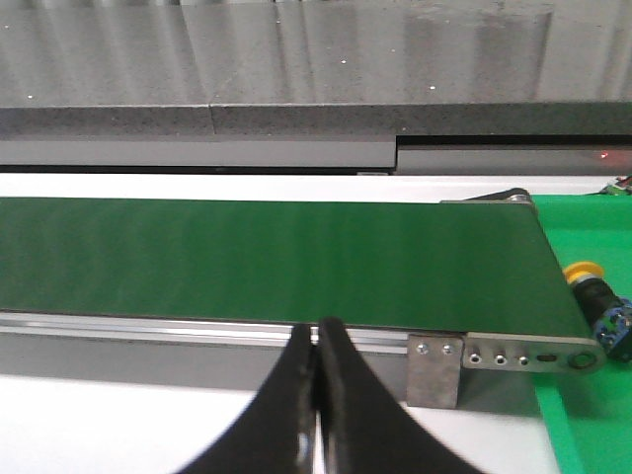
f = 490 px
### Work out how far the surface at [382, 355] is from the camera's viewpoint. In mm, please. Number only.
322

### Work out how far the surface at [589, 226] is from the camera's viewpoint. In mm, please. Number only.
486

### Work out how far the surface at [250, 268] is from the camera's viewpoint. In mm, please. Number only.
364

### Work out how far the surface at [67, 129] is from the camera's viewpoint. In mm, please. Number only.
622

